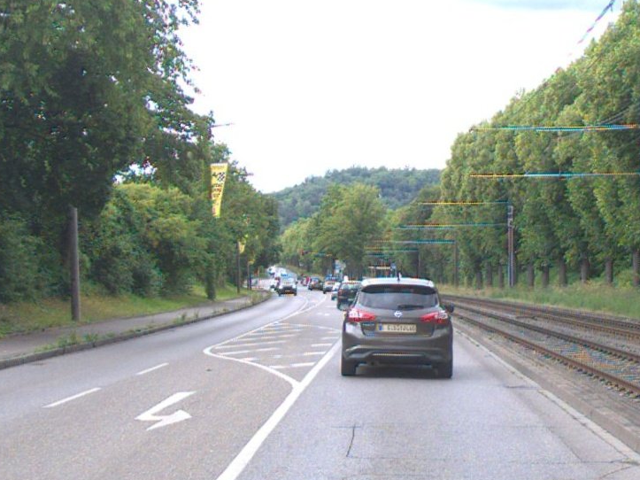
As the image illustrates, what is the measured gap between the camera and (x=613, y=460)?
12153 mm

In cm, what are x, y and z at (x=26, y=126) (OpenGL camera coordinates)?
(-797, 294, -4003)

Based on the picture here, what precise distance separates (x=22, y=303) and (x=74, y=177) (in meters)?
8.01

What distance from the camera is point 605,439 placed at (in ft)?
44.6

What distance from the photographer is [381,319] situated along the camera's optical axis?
21604 mm

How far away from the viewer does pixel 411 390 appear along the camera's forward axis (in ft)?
65.3

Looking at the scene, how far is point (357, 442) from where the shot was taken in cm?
1340

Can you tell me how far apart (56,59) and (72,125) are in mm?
1834

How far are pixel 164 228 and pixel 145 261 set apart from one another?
6.72 ft

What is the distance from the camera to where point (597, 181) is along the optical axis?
241 feet

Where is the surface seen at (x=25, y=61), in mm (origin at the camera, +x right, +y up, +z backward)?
(-7448, 4318, -37285)

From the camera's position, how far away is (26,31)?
119 ft

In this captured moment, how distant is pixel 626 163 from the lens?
6575 cm

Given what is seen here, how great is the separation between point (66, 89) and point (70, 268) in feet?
51.1

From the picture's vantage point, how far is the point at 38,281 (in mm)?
49039

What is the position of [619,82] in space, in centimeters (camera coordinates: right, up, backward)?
(1364, 684, -6449)
